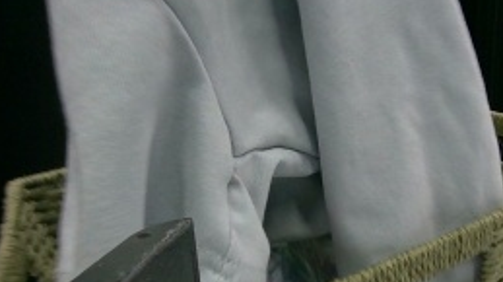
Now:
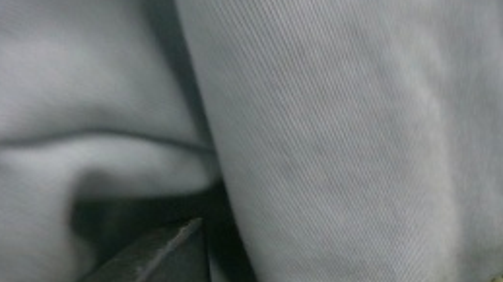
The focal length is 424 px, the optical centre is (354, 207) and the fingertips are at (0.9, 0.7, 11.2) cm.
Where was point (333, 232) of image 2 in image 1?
[369, 193]
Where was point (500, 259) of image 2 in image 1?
[455, 222]
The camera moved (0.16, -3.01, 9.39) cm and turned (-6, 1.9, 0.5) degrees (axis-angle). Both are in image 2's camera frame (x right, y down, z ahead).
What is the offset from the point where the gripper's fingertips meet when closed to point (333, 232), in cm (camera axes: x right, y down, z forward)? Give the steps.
In image 1: (369, 193)
Lens distortion: small
Corrected for the turn = (369, 193) rotated by (6, -1.9, -0.5) degrees = (355, 148)
Disparity in y = 148 − 232 = -84 px
Pixels from centre = 148 − 207 = -59 px
Depth = (focal length × move down − pixels from centre × move ahead) ÷ disparity = (424 × (-3.01) − (-59) × 9.39) ÷ (-84) = (-1276.24 − (-554.01)) ÷ (-84) = -722.23 ÷ (-84) = 8.6 cm
Right of the camera = (x − centre x) × depth ÷ focal length = (333 − 354) × 8.6 ÷ 424 = -0.4 cm
Down from the camera = (y − centre y) × depth ÷ focal length = (232 − 207) × 8.6 ÷ 424 = 0.5 cm
From the fingertips = (right, down, depth) − fingertips = (-0.4, 0.5, 8.6) − (0.9, 0.7, 11.2) = (-1.3, -0.2, -2.6) cm
If I closed now, would that point be between the fingertips? yes
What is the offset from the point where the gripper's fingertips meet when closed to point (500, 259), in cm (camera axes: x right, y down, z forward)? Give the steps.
In image 1: (455, 222)
Lens distortion: small
Corrected for the turn = (455, 222) rotated by (6, -1.9, -0.5) degrees = (440, 177)
Disparity in y = 177 − 259 = -82 px
Pixels from centre = 177 − 207 = -30 px
Depth = (focal length × move down − pixels from centre × move ahead) ÷ disparity = (424 × (-3.01) − (-30) × 9.39) ÷ (-82) = (-1276.24 − (-281.7)) ÷ (-82) = -994.54 ÷ (-82) = 12.1 cm
Right of the camera = (x − centre x) × depth ÷ focal length = (500 − 354) × 12.1 ÷ 424 = 4.2 cm
Down from the camera = (y − centre y) × depth ÷ focal length = (259 − 207) × 12.1 ÷ 424 = 1.5 cm
From the fingertips = (right, down, depth) − fingertips = (4.2, 1.5, 12.1) − (0.9, 0.7, 11.2) = (3.3, 0.8, 0.9) cm
If I closed now, would that point be between the fingertips? maybe
